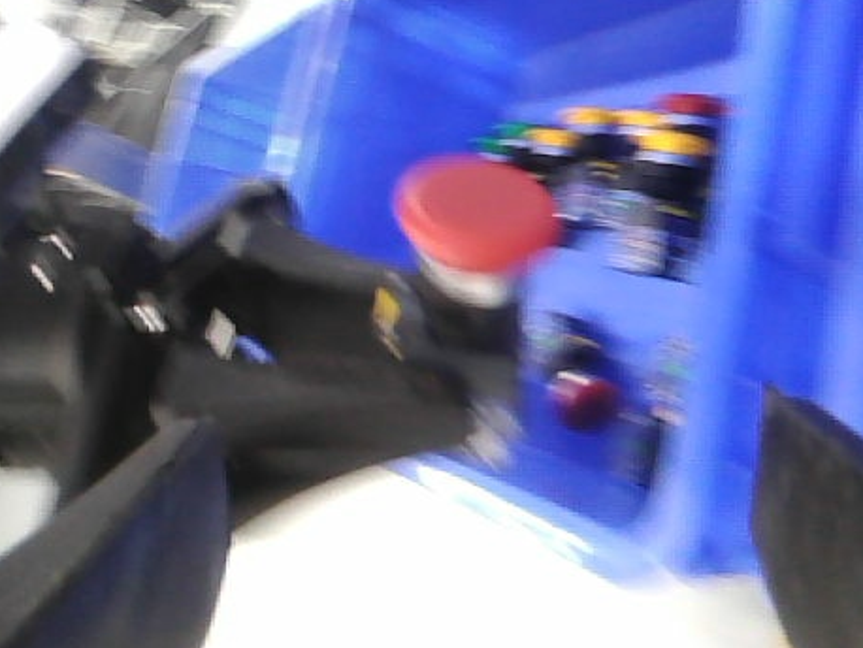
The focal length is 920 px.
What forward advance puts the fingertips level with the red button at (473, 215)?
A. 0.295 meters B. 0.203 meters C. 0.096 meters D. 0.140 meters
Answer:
C
